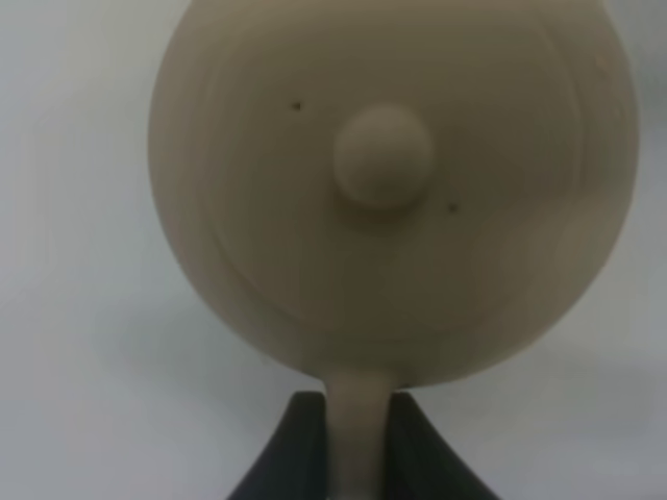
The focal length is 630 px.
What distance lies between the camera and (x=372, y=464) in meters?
0.11
